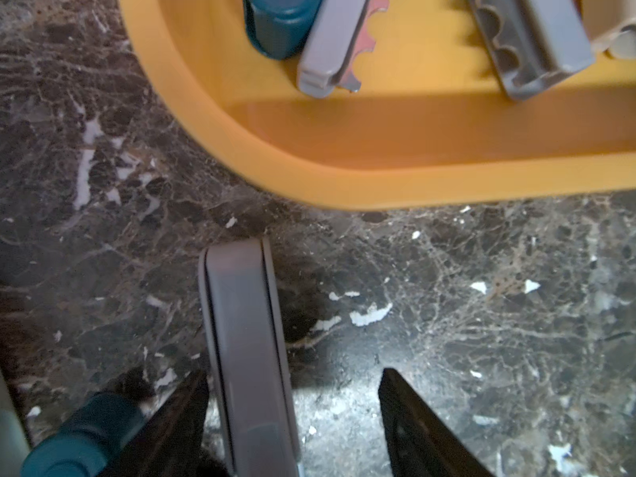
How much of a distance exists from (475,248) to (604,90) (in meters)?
0.11

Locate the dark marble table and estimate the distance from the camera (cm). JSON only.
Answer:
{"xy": [494, 309], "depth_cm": 14.6}

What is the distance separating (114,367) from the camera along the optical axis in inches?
4.38

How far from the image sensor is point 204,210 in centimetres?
11.9

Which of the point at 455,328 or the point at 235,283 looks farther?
the point at 455,328

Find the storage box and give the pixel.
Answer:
(371,181)

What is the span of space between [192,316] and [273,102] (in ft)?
0.33

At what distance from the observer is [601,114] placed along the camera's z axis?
0.506 ft

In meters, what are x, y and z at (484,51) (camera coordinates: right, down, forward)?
(0.084, -0.090, 0.143)

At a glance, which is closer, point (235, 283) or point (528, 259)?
point (235, 283)

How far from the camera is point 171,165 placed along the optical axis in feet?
0.38

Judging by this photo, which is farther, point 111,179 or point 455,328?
point 455,328

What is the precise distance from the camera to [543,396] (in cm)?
15.0

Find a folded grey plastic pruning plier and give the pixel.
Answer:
(242, 331)

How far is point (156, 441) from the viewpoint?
2.42 inches

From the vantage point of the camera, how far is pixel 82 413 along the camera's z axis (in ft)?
0.32

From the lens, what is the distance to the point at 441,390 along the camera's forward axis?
0.14 metres

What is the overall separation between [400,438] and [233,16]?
0.17 metres

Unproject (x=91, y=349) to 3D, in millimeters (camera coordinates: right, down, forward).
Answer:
(-100, 46, 109)
